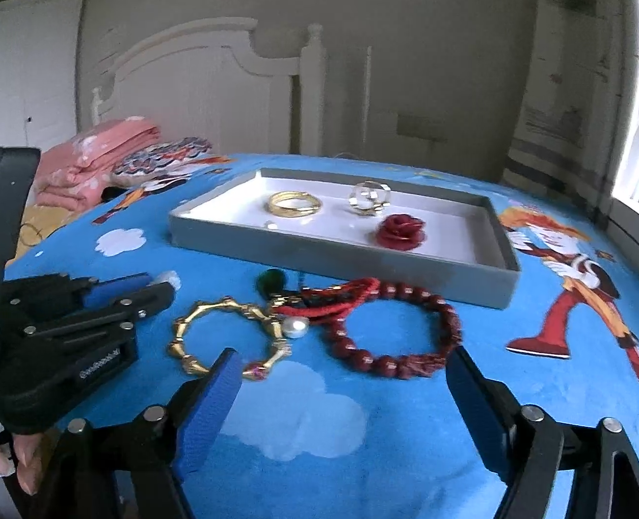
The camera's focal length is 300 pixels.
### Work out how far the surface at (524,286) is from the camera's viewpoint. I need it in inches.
8.4

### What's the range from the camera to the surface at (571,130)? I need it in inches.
18.7

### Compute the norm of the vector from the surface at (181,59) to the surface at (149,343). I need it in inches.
54.7

